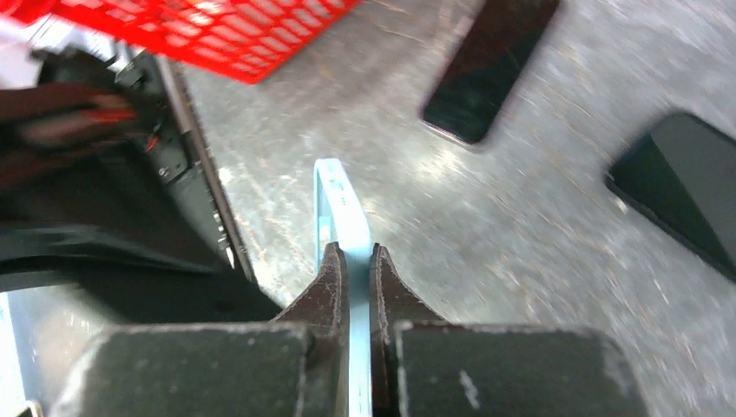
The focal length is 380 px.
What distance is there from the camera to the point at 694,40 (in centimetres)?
28.4

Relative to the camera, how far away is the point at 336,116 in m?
0.402

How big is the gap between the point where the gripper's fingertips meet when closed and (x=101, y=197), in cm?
10.8

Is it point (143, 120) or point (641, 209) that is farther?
point (143, 120)

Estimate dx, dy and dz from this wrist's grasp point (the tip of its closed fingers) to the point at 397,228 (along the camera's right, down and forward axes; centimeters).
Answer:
(3.2, 0.1, 21.7)

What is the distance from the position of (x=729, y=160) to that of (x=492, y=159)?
0.531ft

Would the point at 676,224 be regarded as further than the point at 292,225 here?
No

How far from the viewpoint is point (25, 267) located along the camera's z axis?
134 millimetres

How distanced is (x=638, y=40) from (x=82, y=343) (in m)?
0.752

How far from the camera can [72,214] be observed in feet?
0.445

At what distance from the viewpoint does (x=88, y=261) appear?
0.485 feet

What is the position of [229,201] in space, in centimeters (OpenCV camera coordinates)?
(-16.6, -0.9, 45.3)

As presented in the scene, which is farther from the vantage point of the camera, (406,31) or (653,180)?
(406,31)

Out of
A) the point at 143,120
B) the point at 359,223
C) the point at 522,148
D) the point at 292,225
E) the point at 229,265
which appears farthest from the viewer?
the point at 143,120

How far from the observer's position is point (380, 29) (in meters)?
0.390

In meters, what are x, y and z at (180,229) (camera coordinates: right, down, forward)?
(-0.092, 0.010, 0.185)

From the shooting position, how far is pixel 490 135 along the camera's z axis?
0.330 m

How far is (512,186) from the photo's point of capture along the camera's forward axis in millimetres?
328

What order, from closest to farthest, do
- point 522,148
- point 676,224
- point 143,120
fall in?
point 676,224
point 522,148
point 143,120

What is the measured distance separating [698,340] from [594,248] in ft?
0.300

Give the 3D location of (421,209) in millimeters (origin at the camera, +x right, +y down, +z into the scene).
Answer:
(52, 0, 358)

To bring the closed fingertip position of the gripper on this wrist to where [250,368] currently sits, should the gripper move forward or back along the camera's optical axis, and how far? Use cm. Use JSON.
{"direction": "back", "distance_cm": 11.7}

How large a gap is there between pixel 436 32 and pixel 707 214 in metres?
0.269

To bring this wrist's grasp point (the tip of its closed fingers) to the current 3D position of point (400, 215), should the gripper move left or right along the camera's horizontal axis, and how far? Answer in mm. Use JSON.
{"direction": "right", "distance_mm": 35}

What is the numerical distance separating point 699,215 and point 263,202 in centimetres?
39.6

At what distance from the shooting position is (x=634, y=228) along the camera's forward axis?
0.950ft

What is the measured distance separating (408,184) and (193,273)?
226 mm
